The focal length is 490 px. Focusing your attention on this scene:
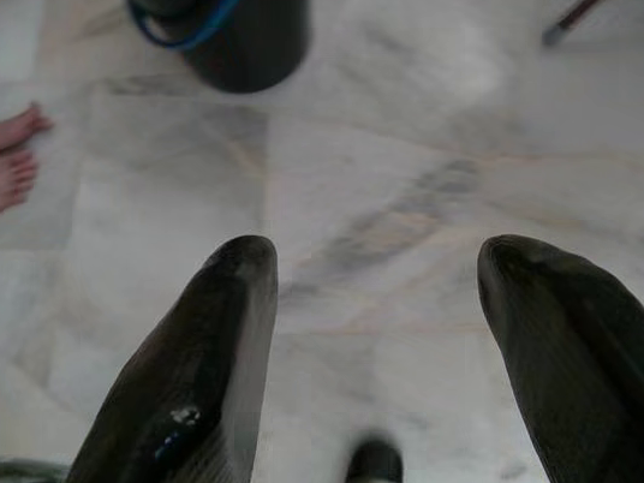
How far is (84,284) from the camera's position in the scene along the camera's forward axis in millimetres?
791

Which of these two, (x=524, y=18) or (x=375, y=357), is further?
(x=524, y=18)

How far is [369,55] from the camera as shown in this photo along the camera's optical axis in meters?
0.825

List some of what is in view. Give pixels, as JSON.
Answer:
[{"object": "floor", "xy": [406, 167]}]

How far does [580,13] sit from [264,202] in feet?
1.949

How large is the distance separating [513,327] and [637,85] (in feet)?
3.073

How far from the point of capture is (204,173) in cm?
81.8

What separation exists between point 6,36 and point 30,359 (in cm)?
59.9

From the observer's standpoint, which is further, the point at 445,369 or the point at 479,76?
the point at 479,76

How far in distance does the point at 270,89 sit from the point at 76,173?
365 mm

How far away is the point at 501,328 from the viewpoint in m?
0.090

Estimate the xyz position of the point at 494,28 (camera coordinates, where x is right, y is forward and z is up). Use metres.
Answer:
(0.288, 0.825, 0.358)

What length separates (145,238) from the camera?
80.1 cm

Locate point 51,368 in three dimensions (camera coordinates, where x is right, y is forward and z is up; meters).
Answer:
(-0.428, 0.765, -0.200)

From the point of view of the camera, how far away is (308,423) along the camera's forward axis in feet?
2.218

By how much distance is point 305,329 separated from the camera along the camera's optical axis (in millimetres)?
708

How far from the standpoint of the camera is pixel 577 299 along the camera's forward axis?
69 millimetres

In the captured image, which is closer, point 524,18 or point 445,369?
point 445,369
